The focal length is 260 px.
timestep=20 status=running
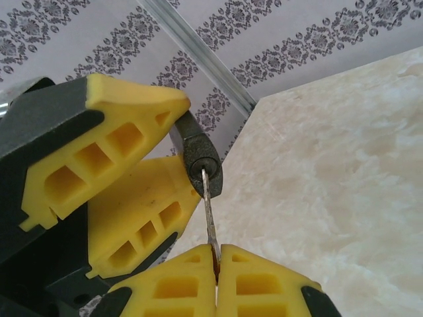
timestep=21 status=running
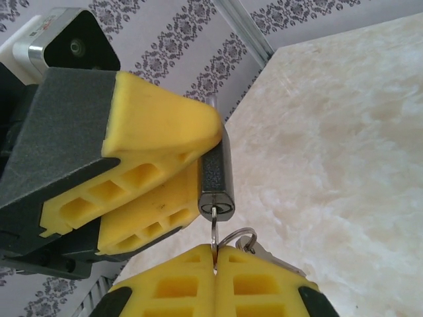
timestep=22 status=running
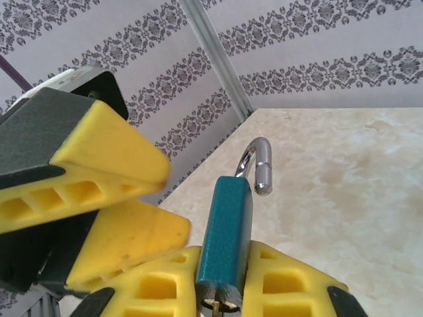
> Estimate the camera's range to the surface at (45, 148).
Estimated at 8.0 centimeters.
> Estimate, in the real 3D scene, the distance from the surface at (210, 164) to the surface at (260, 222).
About 27.1 centimeters.
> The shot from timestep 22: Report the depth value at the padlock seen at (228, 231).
It's 7.4 centimeters away.
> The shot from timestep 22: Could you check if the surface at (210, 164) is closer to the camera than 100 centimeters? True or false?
True
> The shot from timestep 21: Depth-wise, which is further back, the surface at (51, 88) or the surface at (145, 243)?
The surface at (145, 243), by depth.
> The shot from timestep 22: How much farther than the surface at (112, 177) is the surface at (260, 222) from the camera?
36.1 centimeters behind.
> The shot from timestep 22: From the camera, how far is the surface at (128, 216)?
It's about 14.5 centimeters away.
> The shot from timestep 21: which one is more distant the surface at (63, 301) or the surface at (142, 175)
The surface at (63, 301) is more distant.
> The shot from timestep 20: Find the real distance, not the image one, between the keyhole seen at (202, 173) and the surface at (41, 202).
Straight line: 5.1 centimeters.
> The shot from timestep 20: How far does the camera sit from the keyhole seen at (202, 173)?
That's 9.6 centimeters.
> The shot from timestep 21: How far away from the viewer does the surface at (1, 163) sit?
8.8 centimeters from the camera.
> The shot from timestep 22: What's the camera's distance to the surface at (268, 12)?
I'd say 57.2 centimeters.
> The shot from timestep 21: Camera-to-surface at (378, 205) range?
The depth is 29.1 centimeters.
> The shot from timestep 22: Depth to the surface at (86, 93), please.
Approximately 15.9 centimeters.
